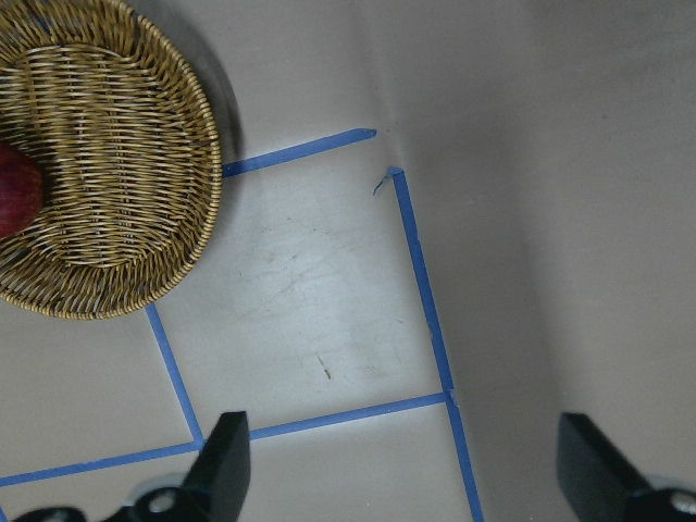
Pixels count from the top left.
Prompt: Looking at this photo, what's the depth of the point at (454, 58), in cm? Number only.
Response: 37.2

Prompt: What depth would a depth sensor at the camera report for the basket @ (110, 163), in cm? Number only.
Response: 40.3

Prompt: Would you say the point at (673, 160) lies more than 90 centimeters from where the camera is? Write 1 for yes and 0 for no.
Response: 0

Prompt: camera to the point at (57, 98) distance pls
(Unit: cm) Number only.
Response: 39.1

